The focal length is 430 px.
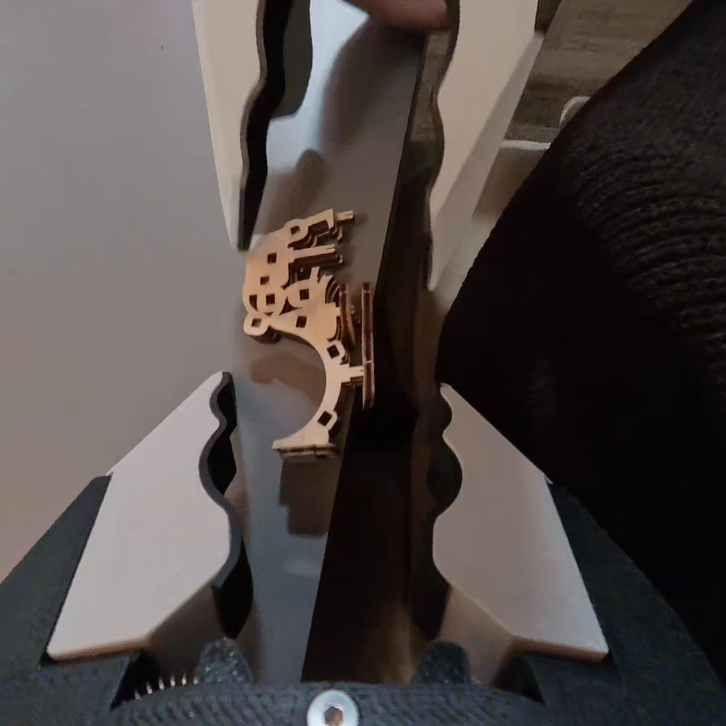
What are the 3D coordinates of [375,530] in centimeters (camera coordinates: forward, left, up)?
(13.6, -0.4, -5.6)

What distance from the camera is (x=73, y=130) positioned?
19.3cm

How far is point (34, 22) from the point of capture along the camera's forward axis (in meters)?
0.22

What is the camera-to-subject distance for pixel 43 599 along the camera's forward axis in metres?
0.06

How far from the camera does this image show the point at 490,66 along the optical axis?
122 mm

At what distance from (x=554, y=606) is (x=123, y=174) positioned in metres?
0.21

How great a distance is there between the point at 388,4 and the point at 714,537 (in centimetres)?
20.1

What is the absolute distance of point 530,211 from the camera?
0.525 feet

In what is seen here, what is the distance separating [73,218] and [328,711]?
0.646ft

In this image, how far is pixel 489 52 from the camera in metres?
0.12

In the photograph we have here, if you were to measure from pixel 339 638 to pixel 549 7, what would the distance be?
174mm

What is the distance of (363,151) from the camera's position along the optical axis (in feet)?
0.62

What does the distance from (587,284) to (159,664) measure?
138 millimetres

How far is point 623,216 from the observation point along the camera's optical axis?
4.93 inches

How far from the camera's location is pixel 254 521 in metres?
0.13

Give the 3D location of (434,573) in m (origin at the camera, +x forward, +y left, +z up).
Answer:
(0.068, -0.012, -0.035)

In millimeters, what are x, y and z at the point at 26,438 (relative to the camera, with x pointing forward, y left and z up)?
(141, 116, -27)
